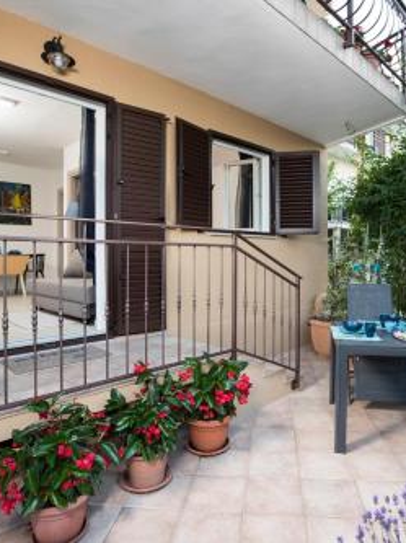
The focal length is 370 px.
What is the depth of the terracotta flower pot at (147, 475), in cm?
214.5
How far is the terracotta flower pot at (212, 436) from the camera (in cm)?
253.5
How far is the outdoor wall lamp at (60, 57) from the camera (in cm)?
295.7
